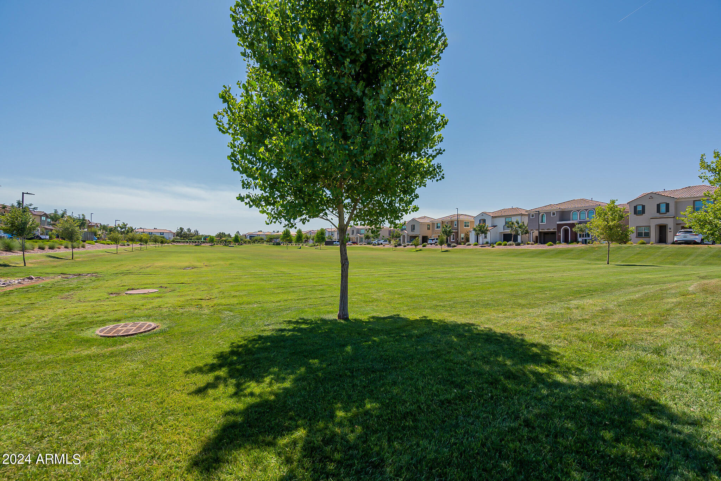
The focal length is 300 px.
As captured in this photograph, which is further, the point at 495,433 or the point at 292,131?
the point at 292,131

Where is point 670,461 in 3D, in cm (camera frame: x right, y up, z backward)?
(335, -238, -328)

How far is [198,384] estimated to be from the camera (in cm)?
502

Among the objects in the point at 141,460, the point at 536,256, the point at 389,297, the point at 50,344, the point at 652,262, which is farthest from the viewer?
the point at 536,256

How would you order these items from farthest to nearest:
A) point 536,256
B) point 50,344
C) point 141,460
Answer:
point 536,256, point 50,344, point 141,460

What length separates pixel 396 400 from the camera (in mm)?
4508

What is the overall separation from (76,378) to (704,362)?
11.3 meters

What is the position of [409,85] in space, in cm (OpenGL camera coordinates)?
(136, 431, -841)

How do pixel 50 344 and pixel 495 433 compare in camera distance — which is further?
pixel 50 344

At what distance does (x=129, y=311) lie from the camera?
10055mm

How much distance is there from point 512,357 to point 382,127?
583 cm

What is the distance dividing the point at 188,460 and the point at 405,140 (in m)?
7.81

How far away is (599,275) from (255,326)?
76.5 ft

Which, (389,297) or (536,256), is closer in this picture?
(389,297)

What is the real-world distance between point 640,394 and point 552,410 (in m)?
1.65

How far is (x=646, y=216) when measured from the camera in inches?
2192

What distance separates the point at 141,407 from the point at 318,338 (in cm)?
381

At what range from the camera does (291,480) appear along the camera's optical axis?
302 cm

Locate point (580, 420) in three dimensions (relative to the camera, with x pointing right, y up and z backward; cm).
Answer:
(289, -236, -397)

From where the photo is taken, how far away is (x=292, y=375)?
540 cm

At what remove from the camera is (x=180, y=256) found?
44.8m

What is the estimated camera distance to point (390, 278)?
20.1 metres

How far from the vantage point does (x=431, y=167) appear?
970cm
